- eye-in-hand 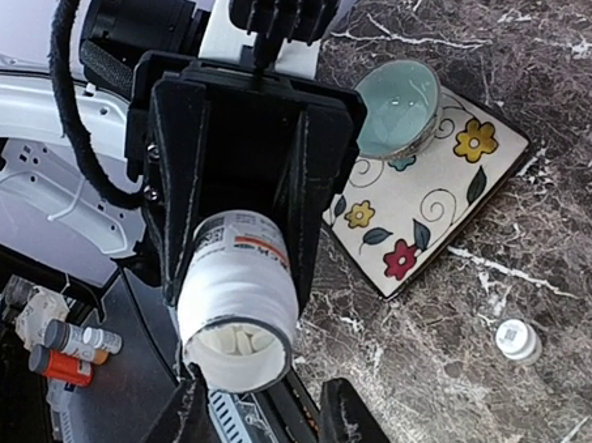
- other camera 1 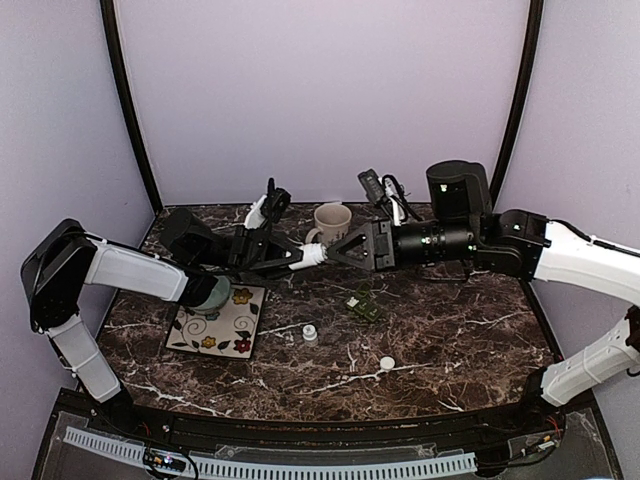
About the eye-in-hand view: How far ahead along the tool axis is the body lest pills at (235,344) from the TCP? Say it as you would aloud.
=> One centimetre.
